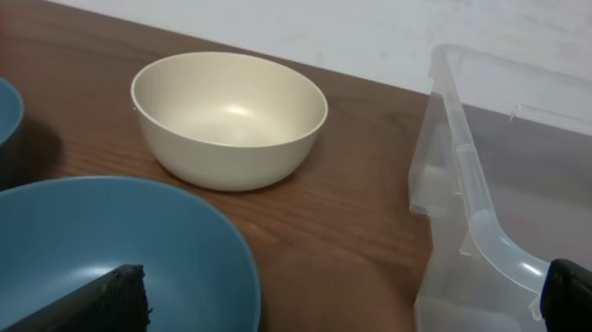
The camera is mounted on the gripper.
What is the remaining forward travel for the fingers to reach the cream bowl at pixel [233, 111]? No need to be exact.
That'd be 0.33 m.
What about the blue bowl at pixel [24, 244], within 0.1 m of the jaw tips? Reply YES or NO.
NO.
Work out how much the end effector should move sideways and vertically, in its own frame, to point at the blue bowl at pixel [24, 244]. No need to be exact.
The alignment correction needed for the blue bowl at pixel [24, 244] in gripper coordinates is 0.18 m left and 0.09 m down.
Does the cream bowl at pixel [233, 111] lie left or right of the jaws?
Confirmed: left.
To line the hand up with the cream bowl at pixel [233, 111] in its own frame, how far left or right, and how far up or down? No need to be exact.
It's 0.11 m left and 0.10 m down in the gripper's frame.
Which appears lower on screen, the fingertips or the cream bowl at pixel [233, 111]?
The fingertips are lower in the picture.
